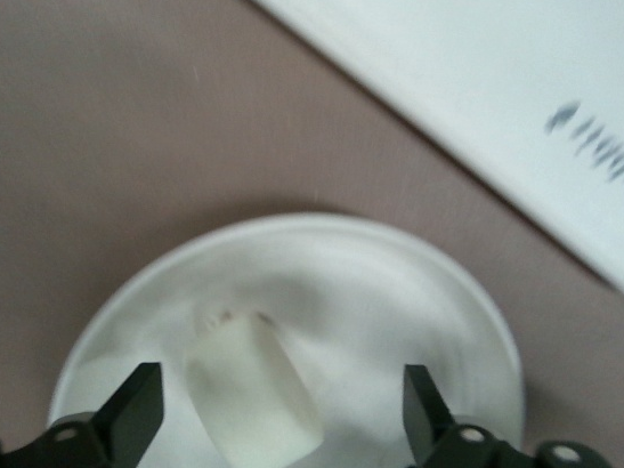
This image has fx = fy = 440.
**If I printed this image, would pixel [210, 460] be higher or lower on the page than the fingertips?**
In the image, pixel [210, 460] appears lower than the fingertips.

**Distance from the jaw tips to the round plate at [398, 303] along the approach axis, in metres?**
0.032 m along the approach axis.

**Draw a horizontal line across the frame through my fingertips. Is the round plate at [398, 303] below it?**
Nope.

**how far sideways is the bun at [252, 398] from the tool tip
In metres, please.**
Approximately 0.011 m to the left.

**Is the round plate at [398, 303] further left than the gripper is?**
Nope

